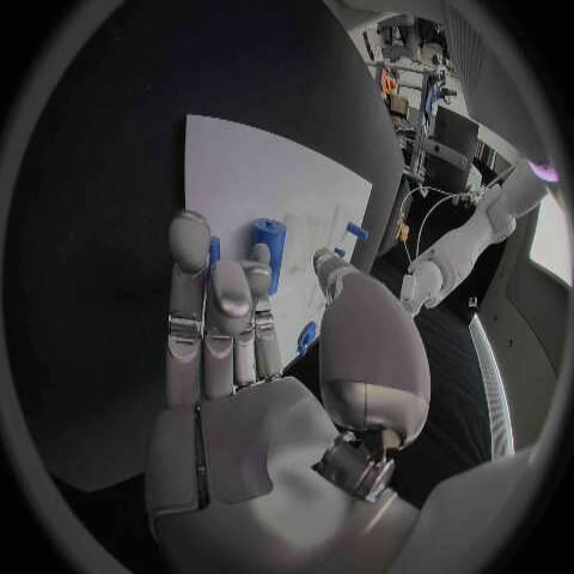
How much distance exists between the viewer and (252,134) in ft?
0.371

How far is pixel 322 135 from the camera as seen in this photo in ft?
0.536

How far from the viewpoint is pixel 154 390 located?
14.8 cm

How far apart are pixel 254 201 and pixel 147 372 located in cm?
18.9

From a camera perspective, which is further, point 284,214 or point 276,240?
point 284,214

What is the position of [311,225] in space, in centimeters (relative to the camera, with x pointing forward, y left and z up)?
(22.0, -4.2, 6.9)

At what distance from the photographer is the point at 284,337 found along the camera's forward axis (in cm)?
31.6

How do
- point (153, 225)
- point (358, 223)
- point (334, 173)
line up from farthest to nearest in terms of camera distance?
point (358, 223) → point (334, 173) → point (153, 225)

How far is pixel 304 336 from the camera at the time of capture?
37.1cm

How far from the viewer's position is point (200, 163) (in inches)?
3.83

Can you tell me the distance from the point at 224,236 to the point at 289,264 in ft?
0.353

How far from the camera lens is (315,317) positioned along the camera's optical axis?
39.0 centimetres

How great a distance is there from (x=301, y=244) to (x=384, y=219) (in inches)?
19.66

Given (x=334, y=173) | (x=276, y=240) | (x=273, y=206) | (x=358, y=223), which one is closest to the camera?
(x=276, y=240)

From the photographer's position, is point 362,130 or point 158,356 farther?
point 362,130

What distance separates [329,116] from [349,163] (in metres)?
0.089

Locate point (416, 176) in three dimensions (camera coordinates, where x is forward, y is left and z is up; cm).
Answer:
(77.4, -91.5, 60.0)

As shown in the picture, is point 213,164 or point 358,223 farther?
point 358,223

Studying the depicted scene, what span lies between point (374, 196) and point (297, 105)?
33.7 cm

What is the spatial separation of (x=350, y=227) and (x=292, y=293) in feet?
0.504

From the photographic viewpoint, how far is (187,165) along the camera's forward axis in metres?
0.091

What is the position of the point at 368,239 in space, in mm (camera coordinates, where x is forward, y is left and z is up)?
(464, -276, 119)

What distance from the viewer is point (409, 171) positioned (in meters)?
0.804
